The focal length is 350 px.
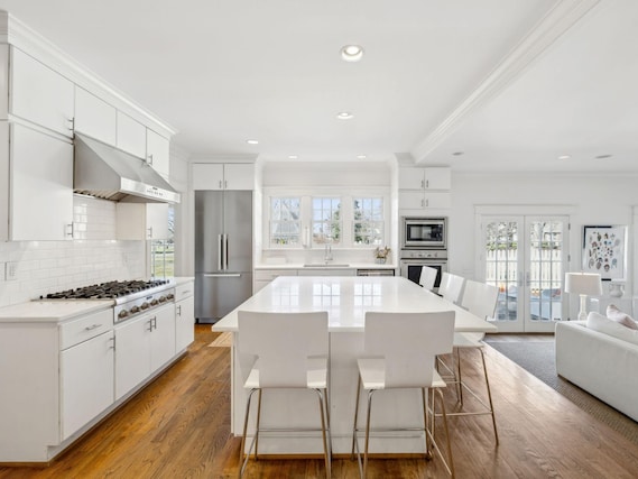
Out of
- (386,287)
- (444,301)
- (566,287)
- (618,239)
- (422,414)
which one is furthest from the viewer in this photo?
(618,239)

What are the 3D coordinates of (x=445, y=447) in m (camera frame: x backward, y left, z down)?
(-2.25, -0.82, 1.34)

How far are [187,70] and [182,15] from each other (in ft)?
2.23

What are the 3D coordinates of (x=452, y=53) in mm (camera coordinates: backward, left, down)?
(-2358, -901, -1254)

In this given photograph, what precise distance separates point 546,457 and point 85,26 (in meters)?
3.84

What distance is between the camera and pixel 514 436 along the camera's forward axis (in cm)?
235

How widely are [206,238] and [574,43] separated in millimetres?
4708

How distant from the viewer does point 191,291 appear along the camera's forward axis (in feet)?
13.1

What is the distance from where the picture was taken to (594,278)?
396 centimetres

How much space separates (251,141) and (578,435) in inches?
170

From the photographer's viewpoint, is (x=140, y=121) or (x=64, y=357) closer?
(x=64, y=357)

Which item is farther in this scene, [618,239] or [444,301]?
[618,239]

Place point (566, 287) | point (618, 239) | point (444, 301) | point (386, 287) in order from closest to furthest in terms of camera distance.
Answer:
point (444, 301) → point (386, 287) → point (566, 287) → point (618, 239)

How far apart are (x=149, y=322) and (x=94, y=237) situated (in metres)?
0.94

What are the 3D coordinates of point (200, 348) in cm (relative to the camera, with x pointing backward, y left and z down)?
(-430, 142, 131)

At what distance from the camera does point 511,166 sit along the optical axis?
5.12 metres

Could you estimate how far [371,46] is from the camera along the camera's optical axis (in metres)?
2.31

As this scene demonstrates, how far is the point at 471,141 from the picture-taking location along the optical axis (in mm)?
3886

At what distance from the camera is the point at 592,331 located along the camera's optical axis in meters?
3.06

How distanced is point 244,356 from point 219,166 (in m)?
3.82

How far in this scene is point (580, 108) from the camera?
2.85m

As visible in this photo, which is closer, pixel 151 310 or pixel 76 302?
pixel 76 302

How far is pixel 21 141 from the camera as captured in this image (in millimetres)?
2230
